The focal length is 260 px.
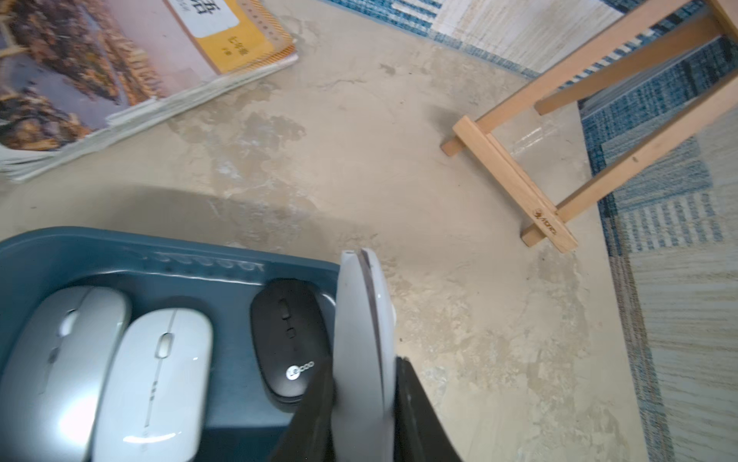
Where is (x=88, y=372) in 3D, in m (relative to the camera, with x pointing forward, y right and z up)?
(0.172, -0.184, -0.089)

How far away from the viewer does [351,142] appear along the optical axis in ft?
1.006

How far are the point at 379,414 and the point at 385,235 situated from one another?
224 mm

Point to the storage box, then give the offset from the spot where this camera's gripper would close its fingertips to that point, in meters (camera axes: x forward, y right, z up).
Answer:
(120, 256), offset (0.100, -0.185, 0.031)

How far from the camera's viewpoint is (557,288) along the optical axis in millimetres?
356

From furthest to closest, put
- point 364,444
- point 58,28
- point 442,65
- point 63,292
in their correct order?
point 442,65 > point 58,28 > point 63,292 > point 364,444

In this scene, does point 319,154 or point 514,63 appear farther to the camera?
point 514,63

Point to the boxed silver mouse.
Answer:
[52, 360]

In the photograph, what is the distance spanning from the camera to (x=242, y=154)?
264 mm

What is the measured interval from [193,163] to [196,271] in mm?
98

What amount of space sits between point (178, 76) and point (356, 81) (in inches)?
7.52

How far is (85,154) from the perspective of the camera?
0.720ft

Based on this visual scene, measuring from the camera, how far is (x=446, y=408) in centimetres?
26.9

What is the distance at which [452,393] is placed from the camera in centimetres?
27.4

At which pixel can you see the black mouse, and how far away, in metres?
(287, 340), 0.210 metres

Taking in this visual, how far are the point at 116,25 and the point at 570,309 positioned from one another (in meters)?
0.596

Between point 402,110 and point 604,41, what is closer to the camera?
point 604,41

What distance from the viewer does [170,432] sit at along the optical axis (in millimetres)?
175

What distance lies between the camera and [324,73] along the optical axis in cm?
31.8

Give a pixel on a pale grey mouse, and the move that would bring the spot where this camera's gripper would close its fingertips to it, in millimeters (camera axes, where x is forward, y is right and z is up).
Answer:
(361, 319), offset (-12, -2, 23)

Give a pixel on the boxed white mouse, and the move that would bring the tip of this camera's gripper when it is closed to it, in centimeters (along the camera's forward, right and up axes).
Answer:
(159,369), offset (8.6, -14.4, -4.1)

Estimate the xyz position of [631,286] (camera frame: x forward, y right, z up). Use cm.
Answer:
(43.3, 44.7, -9.0)
